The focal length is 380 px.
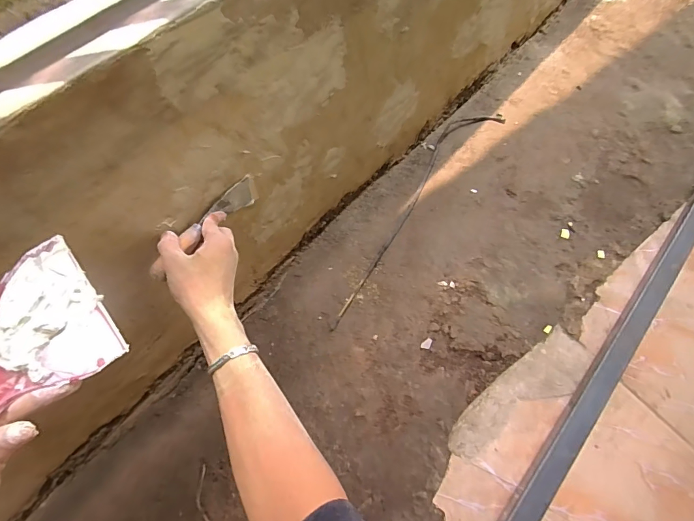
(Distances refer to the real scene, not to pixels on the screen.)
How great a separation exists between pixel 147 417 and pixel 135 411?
21 mm

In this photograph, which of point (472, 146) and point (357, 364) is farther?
point (472, 146)

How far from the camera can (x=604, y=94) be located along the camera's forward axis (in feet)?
3.058

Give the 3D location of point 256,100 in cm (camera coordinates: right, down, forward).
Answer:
(-10.8, -19.0, 44.7)

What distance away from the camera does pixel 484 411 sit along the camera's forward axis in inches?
23.35

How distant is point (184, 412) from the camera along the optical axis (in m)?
0.636

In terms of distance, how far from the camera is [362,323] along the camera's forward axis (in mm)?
678

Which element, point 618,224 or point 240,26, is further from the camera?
point 618,224

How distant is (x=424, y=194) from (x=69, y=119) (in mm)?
649

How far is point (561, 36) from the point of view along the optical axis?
1070mm

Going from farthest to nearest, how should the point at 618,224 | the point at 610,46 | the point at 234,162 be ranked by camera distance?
the point at 610,46, the point at 618,224, the point at 234,162

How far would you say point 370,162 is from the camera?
76.1cm

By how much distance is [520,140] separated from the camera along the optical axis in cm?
88.4

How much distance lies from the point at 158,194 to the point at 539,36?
1.146 metres

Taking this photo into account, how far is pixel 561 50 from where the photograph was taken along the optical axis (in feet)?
3.384

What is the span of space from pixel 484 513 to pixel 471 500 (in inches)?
0.86

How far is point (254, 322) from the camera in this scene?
0.705m

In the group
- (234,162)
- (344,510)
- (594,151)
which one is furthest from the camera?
(594,151)

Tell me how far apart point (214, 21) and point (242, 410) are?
368 millimetres

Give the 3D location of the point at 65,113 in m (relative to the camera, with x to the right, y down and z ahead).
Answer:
(-0.234, -0.122, 0.313)

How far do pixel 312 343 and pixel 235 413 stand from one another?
1.050 feet

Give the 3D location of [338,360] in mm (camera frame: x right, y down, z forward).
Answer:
(-15, 172, 652)

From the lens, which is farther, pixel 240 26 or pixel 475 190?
pixel 475 190
